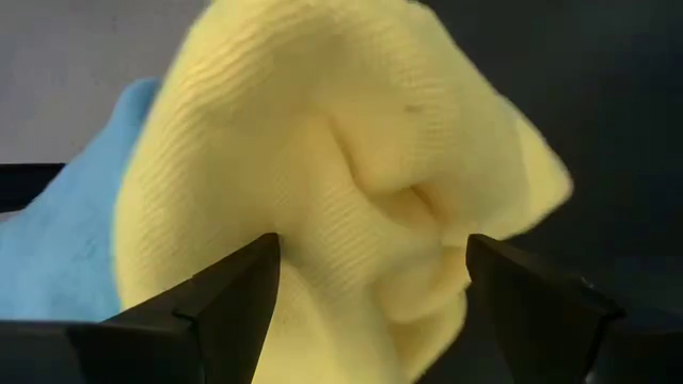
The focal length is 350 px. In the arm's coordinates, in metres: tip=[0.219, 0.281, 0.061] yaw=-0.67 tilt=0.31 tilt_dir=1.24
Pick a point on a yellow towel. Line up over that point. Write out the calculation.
Yellow towel: pixel (352, 182)
Where the gripper would land: (376, 255)
Offset right in the image ~ -0.007 m
Offset up in the image ~ 0.022 m
Image right, in the arm's axes = (cos(yaw), sin(yaw)) = (cos(-0.67), sin(-0.67)) = (0.784, -0.621)
Image up, in the arm's axes = (-sin(yaw), cos(yaw)) = (0.621, 0.784)
Move = offset right * image right + offset up * image up = -0.007 * (0.784, -0.621) + 0.022 * (0.621, 0.784) = (0.008, 0.022) m
New position = tip + move = (0.219, 0.281) + (0.008, 0.022) = (0.227, 0.303) m
Distance to move = sqrt(0.008**2 + 0.022**2) = 0.023 m
Lined up already (within 0.02 m)? 0.023 >= 0.02, so no
